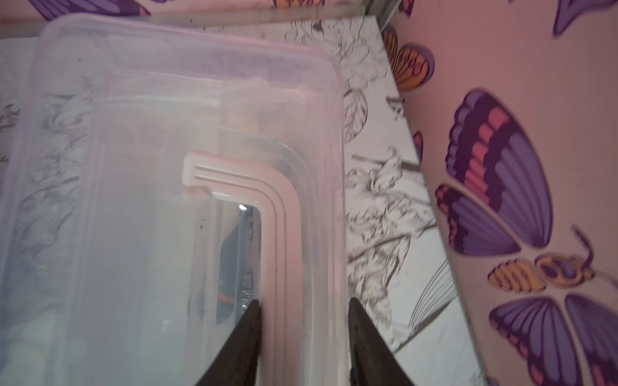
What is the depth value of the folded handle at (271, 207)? about 0.104 m
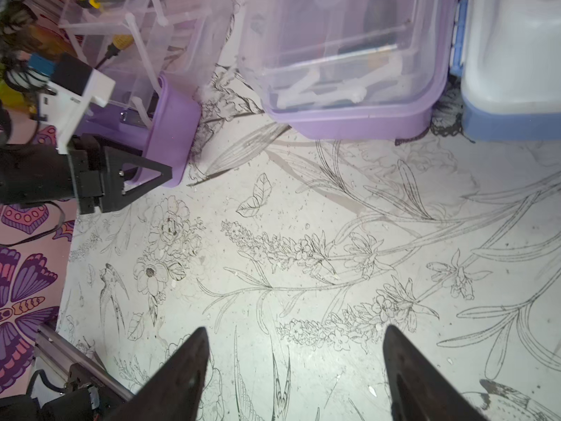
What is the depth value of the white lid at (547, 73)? about 0.116 m
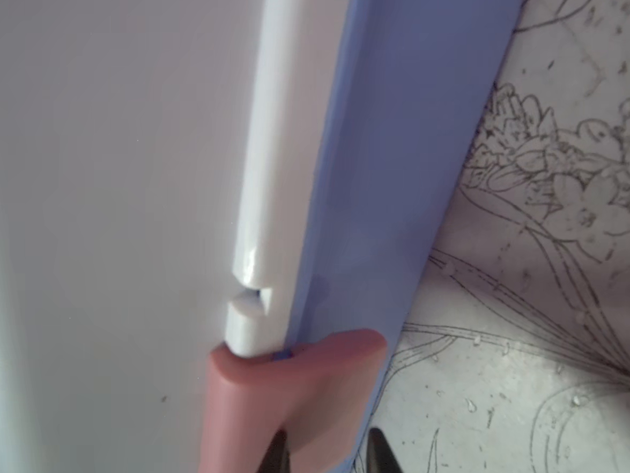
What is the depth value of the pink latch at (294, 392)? about 0.089 m
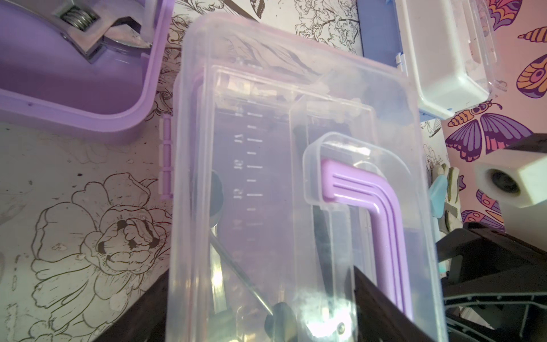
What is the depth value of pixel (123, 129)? about 0.110 m
